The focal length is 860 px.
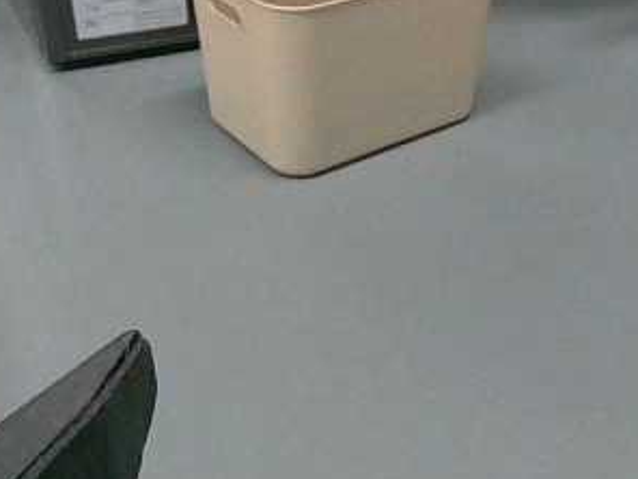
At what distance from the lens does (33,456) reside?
0.080 m

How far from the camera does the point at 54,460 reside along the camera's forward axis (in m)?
0.081

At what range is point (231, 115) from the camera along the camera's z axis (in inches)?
45.92

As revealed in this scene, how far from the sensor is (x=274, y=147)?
111.9 cm

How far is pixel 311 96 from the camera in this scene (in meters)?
1.071

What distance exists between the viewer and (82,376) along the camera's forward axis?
9.3 centimetres
